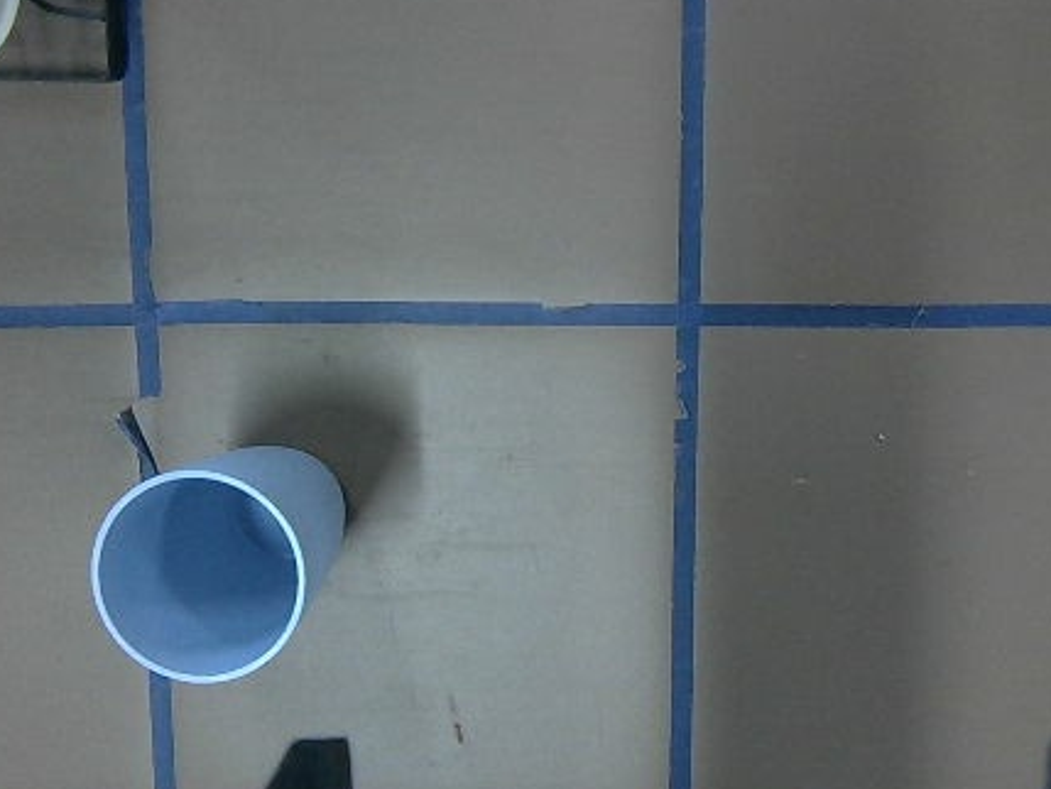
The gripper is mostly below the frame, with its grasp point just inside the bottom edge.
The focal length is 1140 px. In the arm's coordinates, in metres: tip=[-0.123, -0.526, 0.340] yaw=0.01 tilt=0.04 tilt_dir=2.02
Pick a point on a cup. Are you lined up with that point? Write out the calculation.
Cup: pixel (211, 557)
Where the gripper would land: (649, 429)
Gap right in the picture ≈ -0.191 m
Gap up in the picture ≈ -0.049 m
Picture right, in the arm's axes = (cos(yaw), sin(yaw)) = (cos(0.01), sin(0.01)) = (1.000, 0.010)
Picture up, in the arm's axes = (-sin(yaw), cos(yaw)) = (-0.010, 1.000)
Move = gap right * picture right + gap up * picture up = -0.191 * (1.000, 0.010) + (-0.049) * (-0.010, 1.000) = (-0.191, -0.051) m
New position = tip + move = (-0.123, -0.526) + (-0.191, -0.051) = (-0.314, -0.577) m
Length of the move = sqrt((-0.191)^2 + (-0.051)^2) = 0.198 m
Lined up (within 0.02 m)? 0.198 >= 0.02, so no
